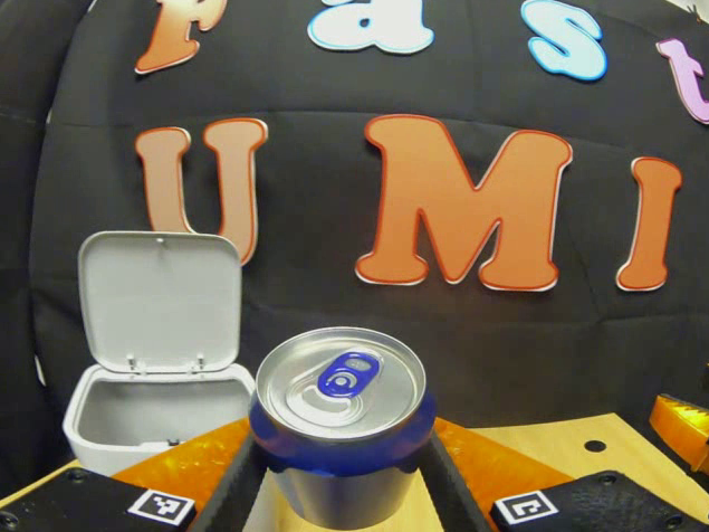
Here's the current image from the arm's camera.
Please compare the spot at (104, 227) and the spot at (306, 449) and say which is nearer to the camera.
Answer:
the spot at (306, 449)
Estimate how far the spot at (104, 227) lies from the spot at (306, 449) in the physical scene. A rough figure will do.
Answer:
80 centimeters
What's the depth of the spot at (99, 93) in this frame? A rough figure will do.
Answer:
61 centimeters
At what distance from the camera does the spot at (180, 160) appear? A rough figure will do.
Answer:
63 centimeters
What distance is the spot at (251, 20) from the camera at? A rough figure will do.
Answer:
59 centimeters
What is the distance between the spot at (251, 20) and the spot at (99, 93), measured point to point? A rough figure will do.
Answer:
42 centimeters
